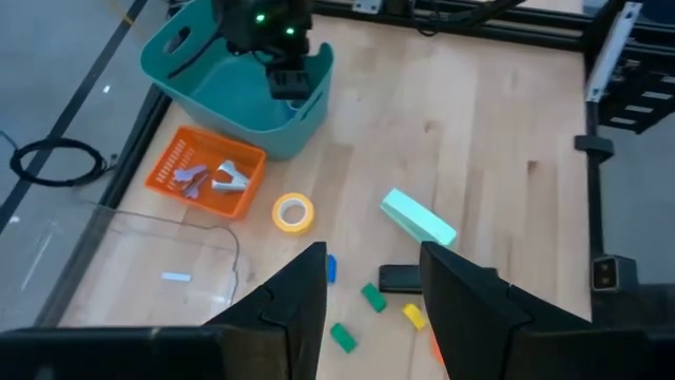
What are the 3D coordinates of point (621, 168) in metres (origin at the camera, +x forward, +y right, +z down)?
(1.425, 1.188, -0.107)

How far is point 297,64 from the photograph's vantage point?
0.47 m

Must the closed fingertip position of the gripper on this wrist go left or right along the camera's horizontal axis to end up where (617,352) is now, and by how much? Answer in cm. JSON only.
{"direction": "right", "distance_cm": 2.2}

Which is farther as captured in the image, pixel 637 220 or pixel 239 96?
pixel 637 220

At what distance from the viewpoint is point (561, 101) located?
0.59 meters

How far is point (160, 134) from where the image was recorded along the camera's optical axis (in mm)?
597

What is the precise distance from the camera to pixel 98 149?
167.4cm

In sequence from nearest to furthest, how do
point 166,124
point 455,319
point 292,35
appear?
point 455,319 < point 292,35 < point 166,124

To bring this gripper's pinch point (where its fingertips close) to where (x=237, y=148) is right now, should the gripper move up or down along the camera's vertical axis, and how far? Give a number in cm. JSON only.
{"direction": "up", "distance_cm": 8.9}

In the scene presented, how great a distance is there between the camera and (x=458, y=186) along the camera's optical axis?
540mm

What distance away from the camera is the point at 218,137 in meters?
0.52

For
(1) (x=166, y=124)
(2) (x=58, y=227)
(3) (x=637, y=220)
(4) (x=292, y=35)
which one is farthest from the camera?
(3) (x=637, y=220)

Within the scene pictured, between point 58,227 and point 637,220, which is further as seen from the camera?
point 637,220

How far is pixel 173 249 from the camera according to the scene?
517mm

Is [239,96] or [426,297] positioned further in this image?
[239,96]

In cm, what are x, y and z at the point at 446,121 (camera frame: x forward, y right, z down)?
(58.6, 18.3, -12.3)

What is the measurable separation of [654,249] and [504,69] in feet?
3.95

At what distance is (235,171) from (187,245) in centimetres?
13.4

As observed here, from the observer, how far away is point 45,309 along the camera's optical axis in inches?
18.63

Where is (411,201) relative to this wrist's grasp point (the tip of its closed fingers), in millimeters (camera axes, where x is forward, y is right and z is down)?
(380, 92, -9)

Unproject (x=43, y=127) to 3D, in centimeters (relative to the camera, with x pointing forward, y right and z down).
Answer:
(173.2, -151.9, -34.1)

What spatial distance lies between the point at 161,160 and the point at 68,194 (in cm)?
144.8

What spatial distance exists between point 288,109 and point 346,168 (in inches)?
6.04

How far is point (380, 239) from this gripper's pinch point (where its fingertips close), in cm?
40.8

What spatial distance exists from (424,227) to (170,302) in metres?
0.38

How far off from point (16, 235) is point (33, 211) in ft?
0.39

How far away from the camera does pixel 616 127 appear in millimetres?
756
